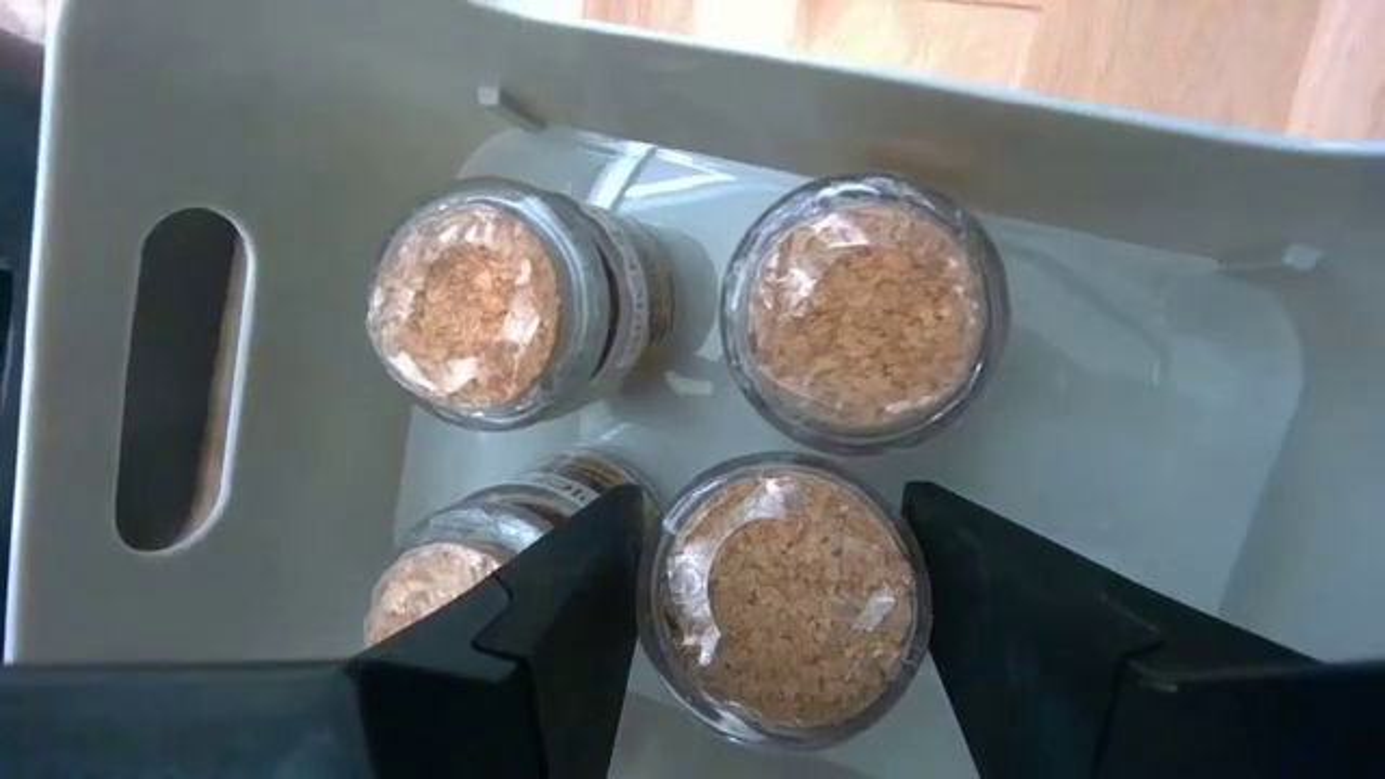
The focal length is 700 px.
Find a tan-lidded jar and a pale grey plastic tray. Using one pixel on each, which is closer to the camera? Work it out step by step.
Tan-lidded jar: pixel (522, 293), depth ≈ 9.4 cm
Pale grey plastic tray: pixel (1171, 436), depth ≈ 13.7 cm
Depths: 9.4 < 13.7
Answer: tan-lidded jar
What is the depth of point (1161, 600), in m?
0.067
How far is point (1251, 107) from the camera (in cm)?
13.2
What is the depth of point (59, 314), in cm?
9.2
